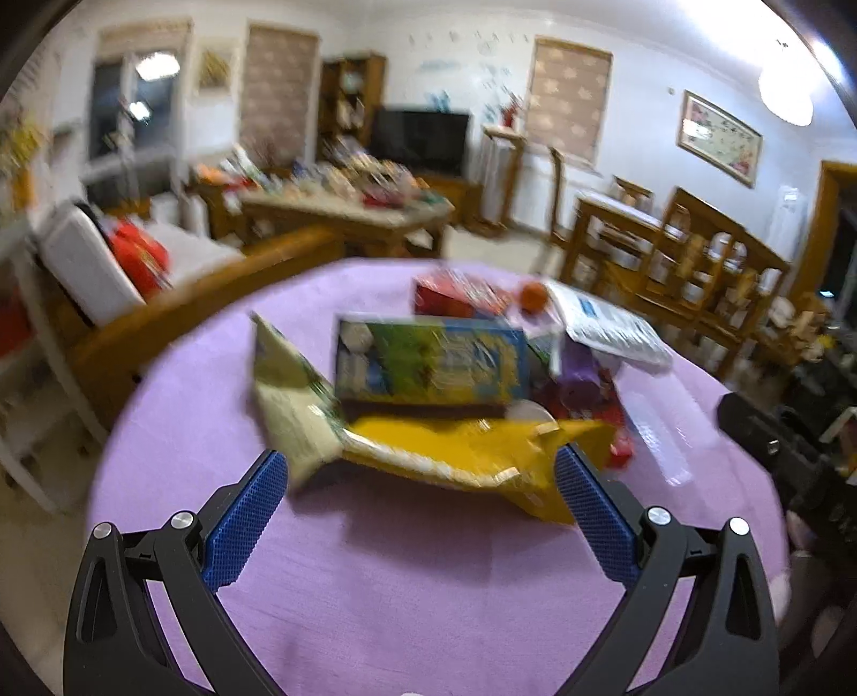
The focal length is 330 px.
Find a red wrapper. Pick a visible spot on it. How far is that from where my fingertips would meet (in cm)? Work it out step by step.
Where the fingertips would meet: pixel (420, 445), depth ≈ 13.1 cm
Red wrapper: pixel (444, 293), depth ≈ 30.0 cm
Ahead = object depth - fingertip depth = 30.0 - 13.1 = 16.9 cm
Right of the fingertips ≈ 2.2 cm
Down from the fingertips ≈ -9.5 cm
Distance = √(ahead² + right² + down²) = √(16.9² + 2.2² + (-9.5)²) = 19.5 cm
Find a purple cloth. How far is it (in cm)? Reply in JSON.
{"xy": [376, 583], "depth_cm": 13.2}
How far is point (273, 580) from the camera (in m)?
0.122
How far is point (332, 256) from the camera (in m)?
0.984
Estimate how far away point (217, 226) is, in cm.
224.4
